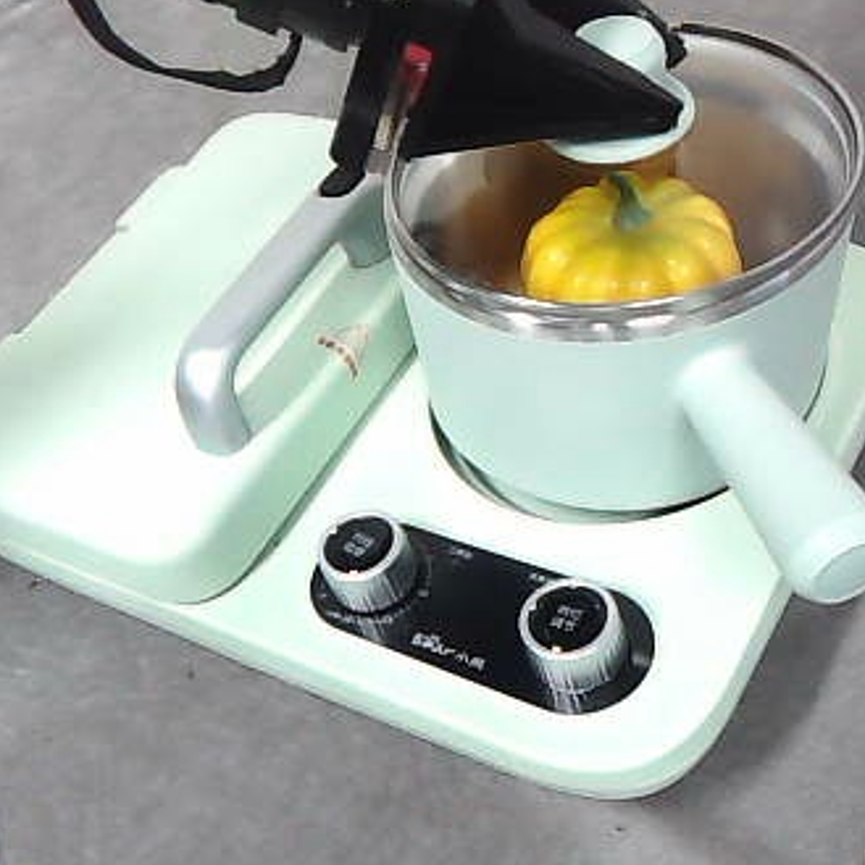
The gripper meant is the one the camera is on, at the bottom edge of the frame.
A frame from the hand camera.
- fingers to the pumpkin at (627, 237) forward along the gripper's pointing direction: 0.331 m.
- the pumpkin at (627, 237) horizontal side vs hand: Right.
